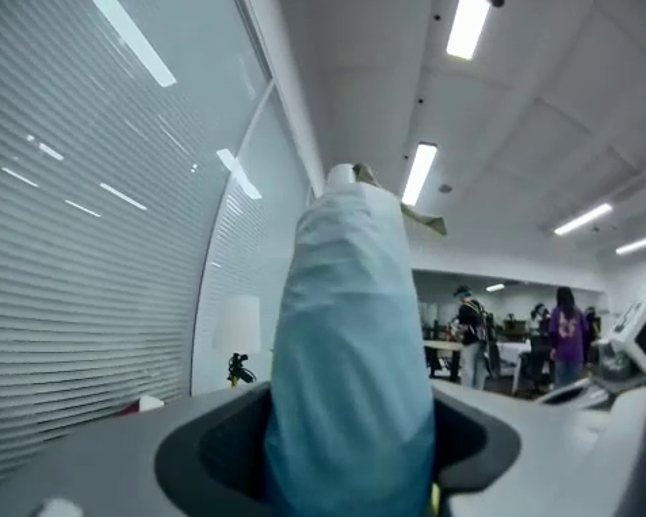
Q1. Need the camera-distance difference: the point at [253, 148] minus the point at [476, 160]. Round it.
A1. -1.7 meters

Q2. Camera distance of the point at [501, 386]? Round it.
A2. 2.3 meters

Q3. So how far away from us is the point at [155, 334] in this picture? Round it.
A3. 0.5 meters

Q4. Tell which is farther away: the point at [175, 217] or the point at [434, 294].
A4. the point at [434, 294]

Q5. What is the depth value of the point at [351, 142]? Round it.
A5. 3.0 meters

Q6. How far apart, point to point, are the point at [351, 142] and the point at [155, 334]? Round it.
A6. 3.3 meters

